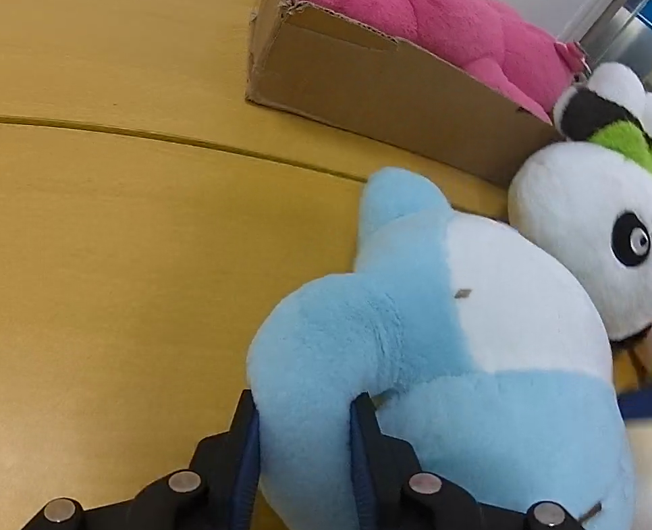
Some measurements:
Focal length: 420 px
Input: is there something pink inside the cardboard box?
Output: yes, there's something pink and fluffy in the box.
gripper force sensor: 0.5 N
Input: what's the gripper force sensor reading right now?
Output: the gripper force sensor reads 0.5 N.
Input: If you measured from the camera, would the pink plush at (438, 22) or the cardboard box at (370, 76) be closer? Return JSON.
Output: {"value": "cardboard box"}
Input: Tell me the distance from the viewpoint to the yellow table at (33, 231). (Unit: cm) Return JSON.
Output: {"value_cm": 13.4}
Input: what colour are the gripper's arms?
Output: black
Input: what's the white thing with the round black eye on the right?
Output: a panda plush
